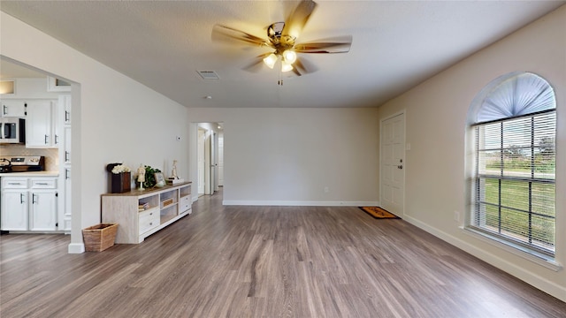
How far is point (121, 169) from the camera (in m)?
3.016
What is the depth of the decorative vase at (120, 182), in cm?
305.1
